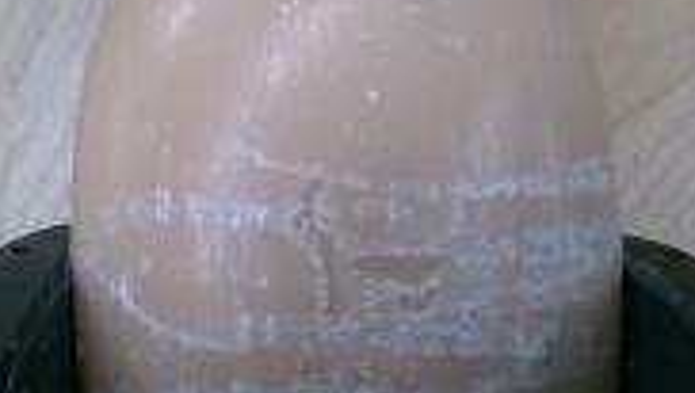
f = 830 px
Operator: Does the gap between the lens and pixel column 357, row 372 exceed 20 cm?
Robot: no
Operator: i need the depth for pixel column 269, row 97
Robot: 6.6 cm
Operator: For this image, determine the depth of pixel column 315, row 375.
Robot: 6.6 cm
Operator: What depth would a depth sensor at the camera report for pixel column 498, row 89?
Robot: 6.9 cm
